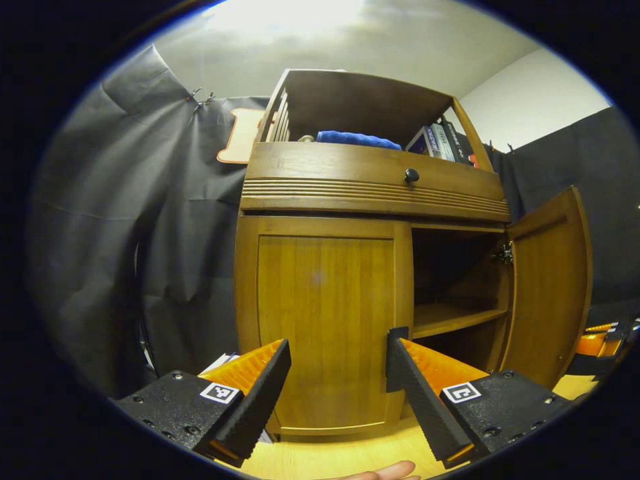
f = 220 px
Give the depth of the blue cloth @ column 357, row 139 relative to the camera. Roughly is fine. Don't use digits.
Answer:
three hundred sixty-five millimetres
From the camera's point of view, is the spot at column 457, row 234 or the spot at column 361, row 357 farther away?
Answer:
the spot at column 457, row 234
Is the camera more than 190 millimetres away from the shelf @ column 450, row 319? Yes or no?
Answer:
yes
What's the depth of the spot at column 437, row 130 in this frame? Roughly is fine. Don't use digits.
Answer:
five hundred six millimetres
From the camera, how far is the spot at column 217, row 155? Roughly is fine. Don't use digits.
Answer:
six hundred seventy-six millimetres
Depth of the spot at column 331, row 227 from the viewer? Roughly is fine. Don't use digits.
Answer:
three hundred three millimetres
